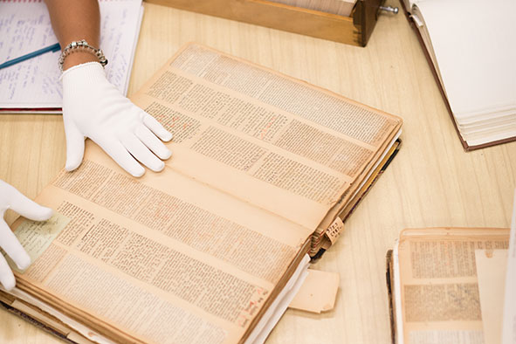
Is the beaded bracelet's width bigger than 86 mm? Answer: No
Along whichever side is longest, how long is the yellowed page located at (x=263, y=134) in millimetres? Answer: 331 mm
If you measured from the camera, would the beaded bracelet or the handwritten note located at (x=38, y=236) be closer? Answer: The handwritten note
